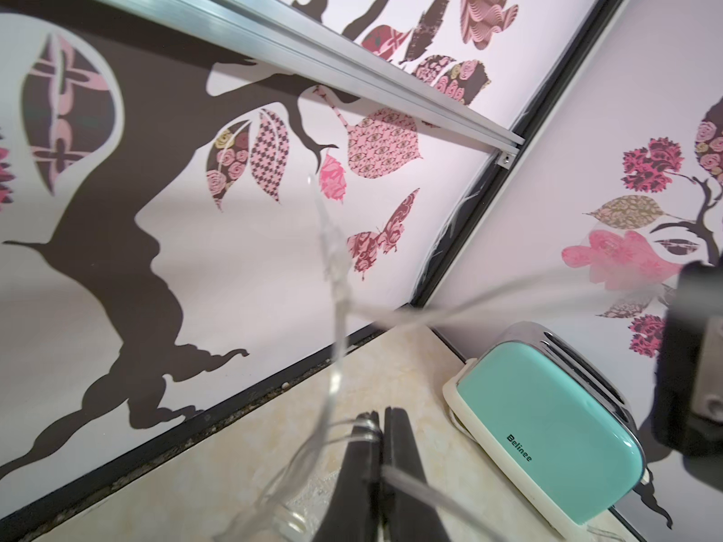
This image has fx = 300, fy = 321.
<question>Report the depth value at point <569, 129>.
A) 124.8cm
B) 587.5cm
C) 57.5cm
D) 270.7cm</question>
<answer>C</answer>
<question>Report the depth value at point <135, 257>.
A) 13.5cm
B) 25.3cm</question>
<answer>B</answer>
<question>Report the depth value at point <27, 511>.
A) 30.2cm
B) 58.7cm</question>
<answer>A</answer>
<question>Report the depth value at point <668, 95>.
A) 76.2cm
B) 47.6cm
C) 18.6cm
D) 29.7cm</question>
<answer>B</answer>
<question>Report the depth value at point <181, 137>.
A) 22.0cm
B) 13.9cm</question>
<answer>A</answer>
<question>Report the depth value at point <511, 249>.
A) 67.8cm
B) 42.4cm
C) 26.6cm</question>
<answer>A</answer>
